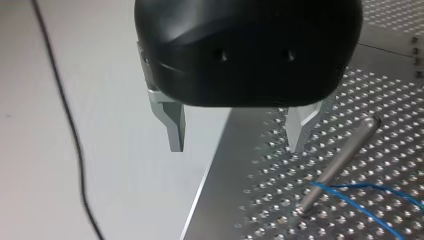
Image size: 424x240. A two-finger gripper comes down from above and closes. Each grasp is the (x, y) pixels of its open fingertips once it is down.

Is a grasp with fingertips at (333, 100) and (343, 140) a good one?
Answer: No

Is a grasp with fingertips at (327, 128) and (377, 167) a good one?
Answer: Yes

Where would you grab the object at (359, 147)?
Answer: [[347, 128], [355, 163]]

